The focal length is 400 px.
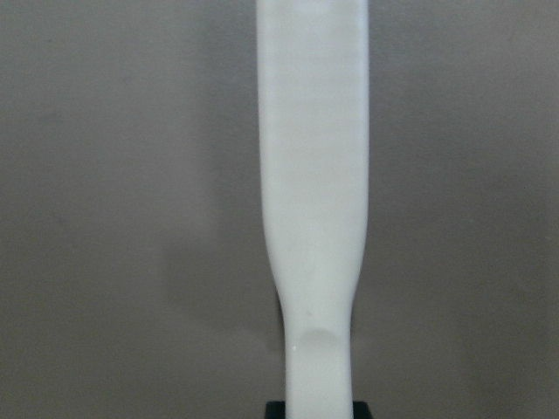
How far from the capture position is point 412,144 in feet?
0.672

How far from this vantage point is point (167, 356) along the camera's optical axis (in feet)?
0.724

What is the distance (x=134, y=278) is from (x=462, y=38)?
21.2cm

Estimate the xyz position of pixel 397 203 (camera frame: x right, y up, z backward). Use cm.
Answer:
(6.0, 0.2, -20.6)

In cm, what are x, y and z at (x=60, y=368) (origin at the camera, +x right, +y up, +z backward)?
(-12.4, -9.1, -22.7)

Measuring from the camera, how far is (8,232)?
0.228m

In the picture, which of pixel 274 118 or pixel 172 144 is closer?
pixel 274 118

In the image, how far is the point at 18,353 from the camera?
23.0 centimetres

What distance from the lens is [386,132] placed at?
0.675ft

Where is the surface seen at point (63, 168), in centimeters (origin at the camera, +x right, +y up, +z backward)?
(-12.0, 2.2, -22.3)

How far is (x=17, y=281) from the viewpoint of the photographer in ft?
0.750

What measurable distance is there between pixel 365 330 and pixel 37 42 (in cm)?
23.7

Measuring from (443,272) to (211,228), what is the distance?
12.2cm

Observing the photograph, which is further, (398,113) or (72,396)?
(72,396)

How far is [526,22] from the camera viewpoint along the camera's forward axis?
0.649ft

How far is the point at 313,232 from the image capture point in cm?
13.7

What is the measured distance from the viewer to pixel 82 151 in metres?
0.222

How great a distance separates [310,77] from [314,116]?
0.014m

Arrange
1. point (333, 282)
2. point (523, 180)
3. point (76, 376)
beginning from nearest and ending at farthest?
point (333, 282) → point (523, 180) → point (76, 376)

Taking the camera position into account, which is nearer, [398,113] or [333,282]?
[333,282]

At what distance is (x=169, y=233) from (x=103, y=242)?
0.038m

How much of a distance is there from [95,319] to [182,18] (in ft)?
0.561

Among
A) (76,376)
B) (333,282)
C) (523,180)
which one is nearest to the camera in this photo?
(333,282)
